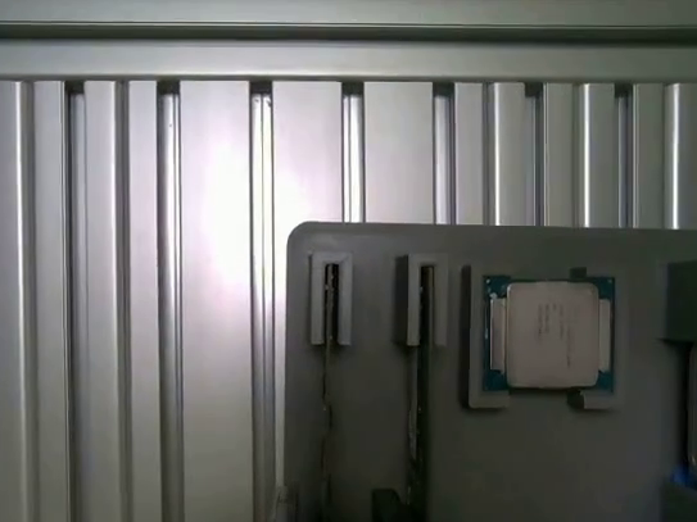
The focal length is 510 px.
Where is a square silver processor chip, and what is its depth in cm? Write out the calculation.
Location: (552, 317)
Edge pixels: (552, 281), (552, 387)
Apparent size = 387 - 281 = 106 px
Actual size: about 4.2 cm
Distance = focal length * actual size / apparent size = 510 * 4.2 / 106 = 20.2 cm
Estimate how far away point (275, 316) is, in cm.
21.9
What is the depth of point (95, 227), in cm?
21.7
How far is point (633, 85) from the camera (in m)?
0.22
